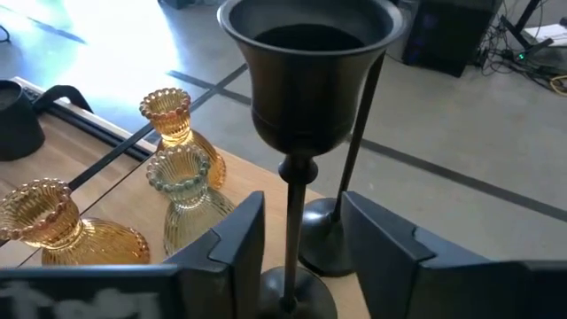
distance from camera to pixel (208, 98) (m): 2.03
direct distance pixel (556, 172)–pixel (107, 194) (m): 2.12
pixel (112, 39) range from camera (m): 2.68
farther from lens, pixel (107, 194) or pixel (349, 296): pixel (107, 194)
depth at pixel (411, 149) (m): 1.71
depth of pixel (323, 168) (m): 1.61
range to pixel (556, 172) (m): 1.57
